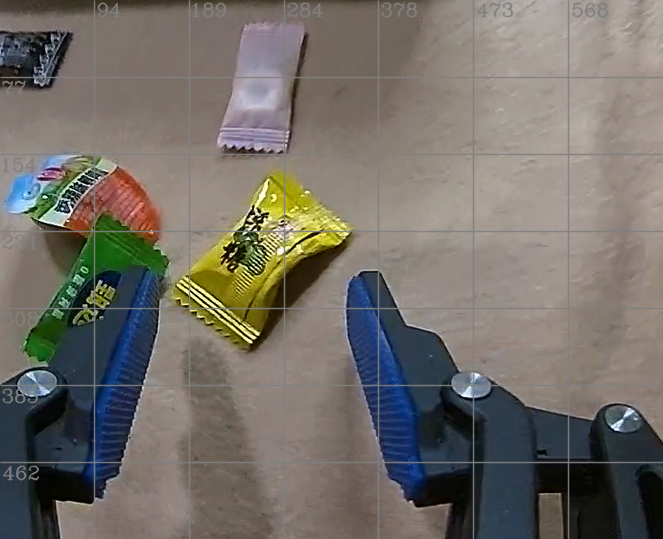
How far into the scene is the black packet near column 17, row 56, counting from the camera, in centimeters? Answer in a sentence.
Measured from the camera, the black packet near column 17, row 56 is 18.0 centimetres away.
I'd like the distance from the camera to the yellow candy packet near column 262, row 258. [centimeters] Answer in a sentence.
The camera sees the yellow candy packet near column 262, row 258 at a depth of 13.9 centimetres.
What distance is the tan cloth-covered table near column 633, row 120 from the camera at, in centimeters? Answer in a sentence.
As far as I can tell, the tan cloth-covered table near column 633, row 120 is 14.8 centimetres from the camera.
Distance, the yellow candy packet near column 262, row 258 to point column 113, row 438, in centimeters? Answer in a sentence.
Measured in 3D, the distance from the yellow candy packet near column 262, row 258 to point column 113, row 438 is 7.0 centimetres.
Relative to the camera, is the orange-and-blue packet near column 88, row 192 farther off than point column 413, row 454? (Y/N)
Y.
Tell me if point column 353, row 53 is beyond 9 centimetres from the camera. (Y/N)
Y.
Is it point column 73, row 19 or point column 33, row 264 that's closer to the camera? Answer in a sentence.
In the depth comparison of point column 73, row 19 and point column 33, row 264, the closer one is point column 33, row 264.
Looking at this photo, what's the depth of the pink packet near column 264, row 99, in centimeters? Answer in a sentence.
From the lens, the pink packet near column 264, row 99 is about 16.3 centimetres away.
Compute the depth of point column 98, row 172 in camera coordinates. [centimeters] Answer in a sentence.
Point column 98, row 172 has a depth from the camera of 15.5 centimetres.
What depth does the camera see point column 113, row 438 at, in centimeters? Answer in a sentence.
Seen from the camera, point column 113, row 438 lies at a depth of 7.9 centimetres.
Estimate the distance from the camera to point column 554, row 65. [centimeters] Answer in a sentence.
Point column 554, row 65 appears at a camera distance of 15.7 centimetres.
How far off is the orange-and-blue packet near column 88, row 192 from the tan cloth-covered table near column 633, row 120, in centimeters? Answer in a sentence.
Taking depth into account, the tan cloth-covered table near column 633, row 120 and the orange-and-blue packet near column 88, row 192 are 17.1 centimetres apart.
